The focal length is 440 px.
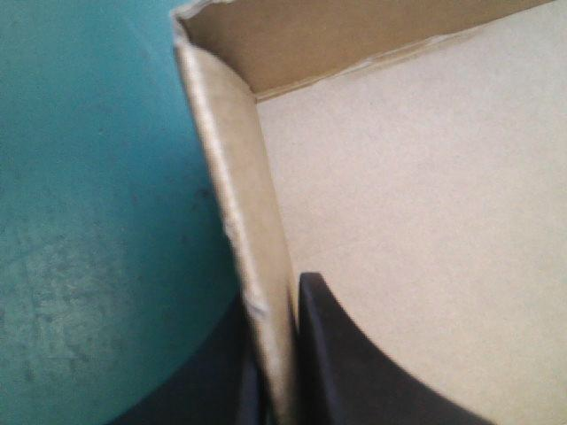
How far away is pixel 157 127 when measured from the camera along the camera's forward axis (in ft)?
0.52

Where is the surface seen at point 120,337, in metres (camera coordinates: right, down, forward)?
(-0.059, 0.055, 0.164)

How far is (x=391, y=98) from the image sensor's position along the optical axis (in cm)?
16.0

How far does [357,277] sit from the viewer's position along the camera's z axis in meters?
0.16

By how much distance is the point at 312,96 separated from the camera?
6.24 inches

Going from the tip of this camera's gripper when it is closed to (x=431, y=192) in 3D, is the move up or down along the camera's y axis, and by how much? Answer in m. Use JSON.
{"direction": "up", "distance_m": 0.031}

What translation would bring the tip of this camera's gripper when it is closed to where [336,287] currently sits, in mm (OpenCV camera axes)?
(19, 4, 42)

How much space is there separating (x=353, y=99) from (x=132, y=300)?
110mm

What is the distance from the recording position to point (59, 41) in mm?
156

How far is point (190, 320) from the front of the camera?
0.17 metres

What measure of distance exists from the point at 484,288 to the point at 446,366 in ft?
0.11

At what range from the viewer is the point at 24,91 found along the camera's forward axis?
0.512ft

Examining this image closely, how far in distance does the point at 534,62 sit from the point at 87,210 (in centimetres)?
17.2

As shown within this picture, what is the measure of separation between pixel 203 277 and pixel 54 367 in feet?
0.21

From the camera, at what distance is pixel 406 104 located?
160 millimetres

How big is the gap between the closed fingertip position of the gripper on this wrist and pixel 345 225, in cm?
5.2

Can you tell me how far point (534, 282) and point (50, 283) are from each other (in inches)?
7.10

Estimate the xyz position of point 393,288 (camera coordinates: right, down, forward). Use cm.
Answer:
(4.2, 3.6, 16.4)

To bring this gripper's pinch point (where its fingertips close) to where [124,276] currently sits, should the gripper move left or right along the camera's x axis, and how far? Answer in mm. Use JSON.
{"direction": "left", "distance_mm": 59}

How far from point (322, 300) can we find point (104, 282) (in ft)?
0.32

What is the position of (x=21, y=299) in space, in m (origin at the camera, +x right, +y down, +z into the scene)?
(-0.094, 0.040, 0.162)

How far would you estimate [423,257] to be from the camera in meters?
0.17
